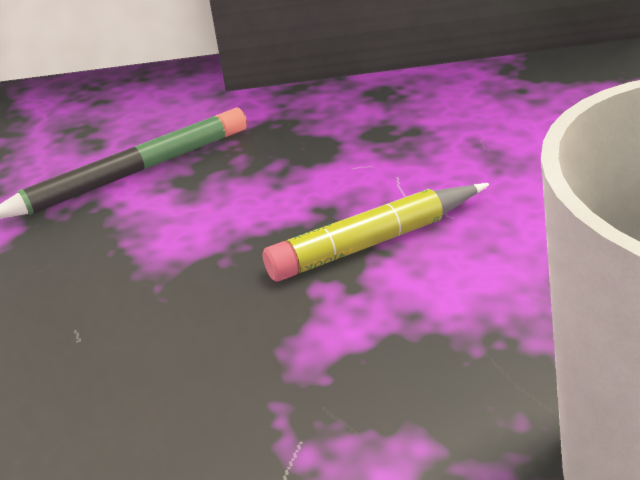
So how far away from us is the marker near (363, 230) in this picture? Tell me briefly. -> About 10.4 inches.
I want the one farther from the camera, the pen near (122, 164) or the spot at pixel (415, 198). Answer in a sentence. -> The pen near (122, 164) is farther.
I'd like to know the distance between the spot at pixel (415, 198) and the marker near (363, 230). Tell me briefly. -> About 0.9 inches apart.
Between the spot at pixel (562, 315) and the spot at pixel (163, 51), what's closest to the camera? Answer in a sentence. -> The nearer one is the spot at pixel (562, 315).
